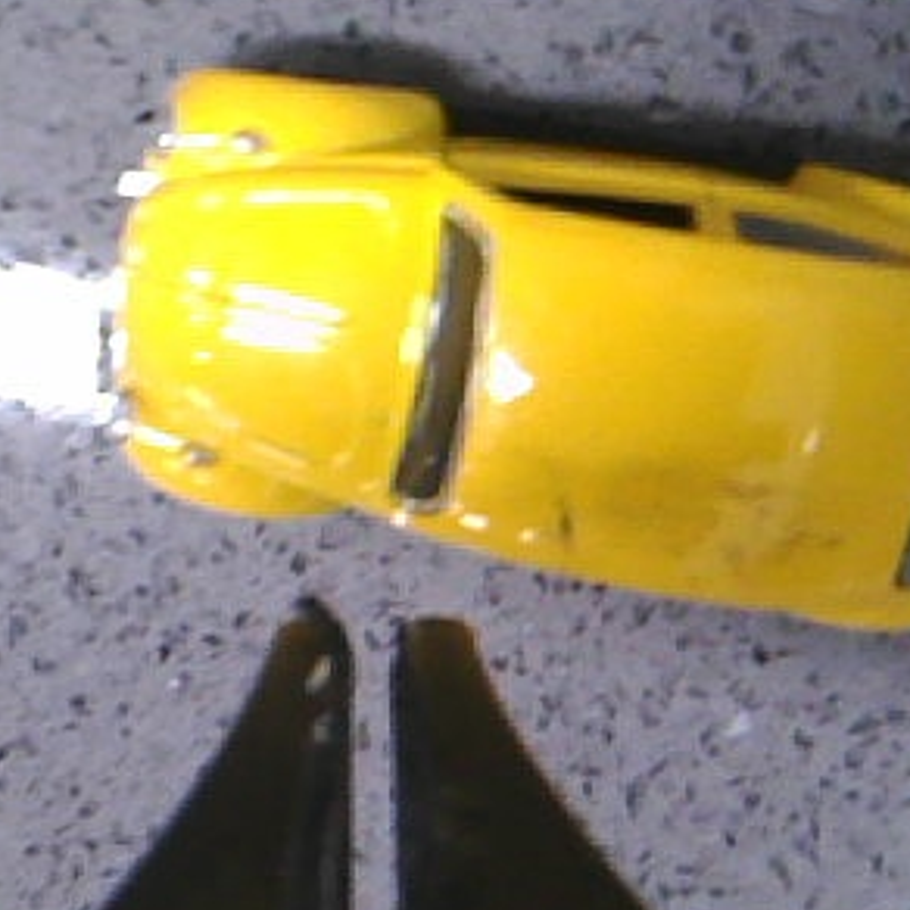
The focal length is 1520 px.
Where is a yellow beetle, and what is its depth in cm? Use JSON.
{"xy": [833, 397], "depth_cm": 14.2}
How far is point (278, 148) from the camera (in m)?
0.156
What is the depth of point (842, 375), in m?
0.142
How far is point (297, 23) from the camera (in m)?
0.177
